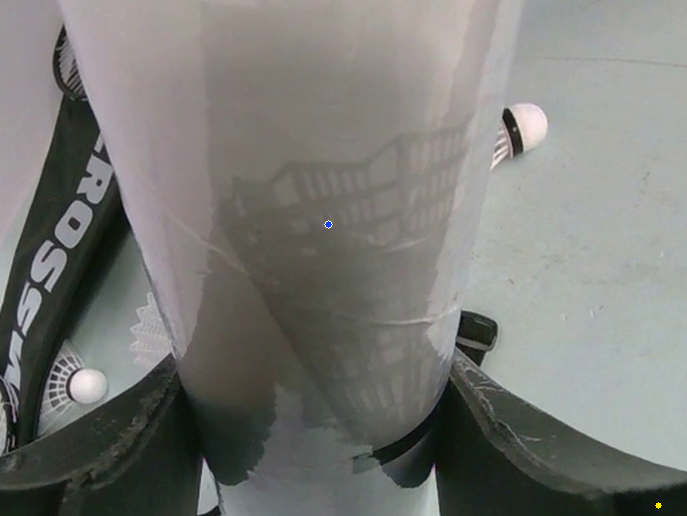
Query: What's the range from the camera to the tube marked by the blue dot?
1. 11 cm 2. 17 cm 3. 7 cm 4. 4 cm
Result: 3
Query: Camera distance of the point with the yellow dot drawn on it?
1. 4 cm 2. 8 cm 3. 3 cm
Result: 1
